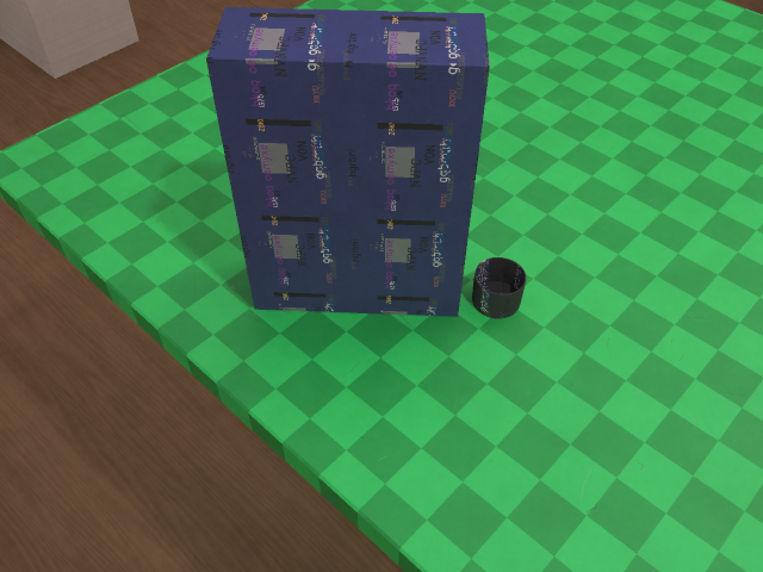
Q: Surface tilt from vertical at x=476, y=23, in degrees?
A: 90°
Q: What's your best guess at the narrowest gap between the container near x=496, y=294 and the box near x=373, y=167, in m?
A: 0.012 metres
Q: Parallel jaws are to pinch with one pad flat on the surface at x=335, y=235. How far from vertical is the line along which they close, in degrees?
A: 90°
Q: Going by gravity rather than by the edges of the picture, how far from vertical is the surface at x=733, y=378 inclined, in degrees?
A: 90°
